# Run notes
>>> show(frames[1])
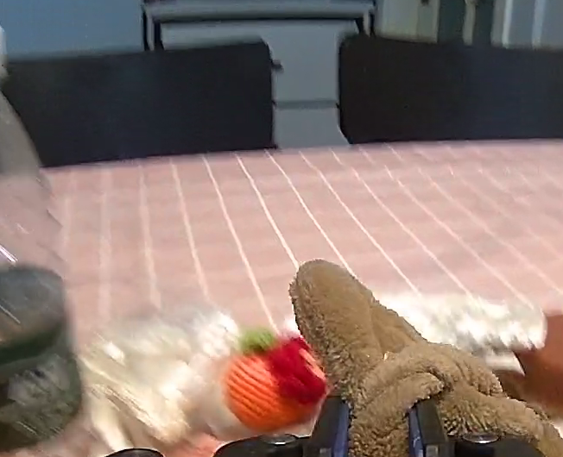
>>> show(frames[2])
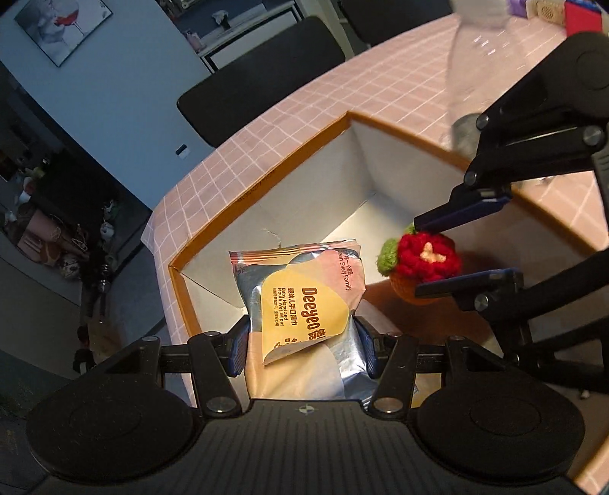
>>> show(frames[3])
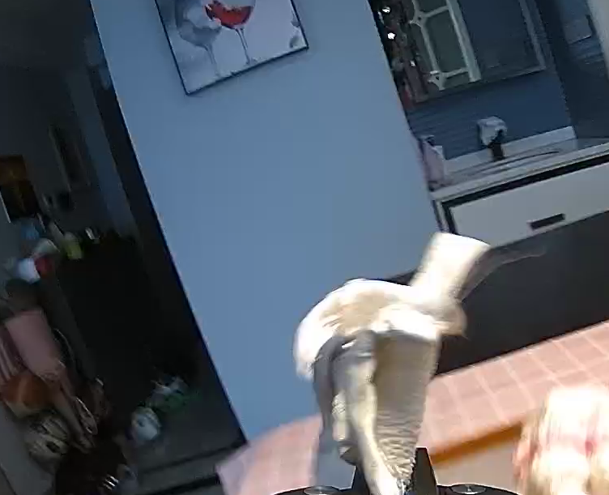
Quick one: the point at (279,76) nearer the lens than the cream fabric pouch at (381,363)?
No.
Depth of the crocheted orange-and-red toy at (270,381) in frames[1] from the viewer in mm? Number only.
297
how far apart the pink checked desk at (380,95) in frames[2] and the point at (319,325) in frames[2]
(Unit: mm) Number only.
423
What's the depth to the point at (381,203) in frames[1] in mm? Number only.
653
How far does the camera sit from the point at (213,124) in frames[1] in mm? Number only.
805
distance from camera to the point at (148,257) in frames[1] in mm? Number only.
546
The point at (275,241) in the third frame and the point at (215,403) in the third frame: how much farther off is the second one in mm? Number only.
1115
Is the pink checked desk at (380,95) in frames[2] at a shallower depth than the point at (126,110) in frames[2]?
Yes.
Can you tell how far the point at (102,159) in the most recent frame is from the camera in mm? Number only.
4183
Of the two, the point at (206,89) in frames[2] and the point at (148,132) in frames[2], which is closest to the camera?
point at (206,89) in frames[2]
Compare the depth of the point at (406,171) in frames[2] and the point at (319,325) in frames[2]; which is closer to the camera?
point at (319,325) in frames[2]
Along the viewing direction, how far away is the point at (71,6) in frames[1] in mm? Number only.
1809
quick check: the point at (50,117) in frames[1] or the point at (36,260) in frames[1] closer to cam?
point at (36,260) in frames[1]
